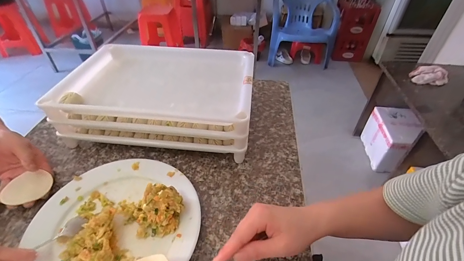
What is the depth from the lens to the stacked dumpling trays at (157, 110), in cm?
53.7
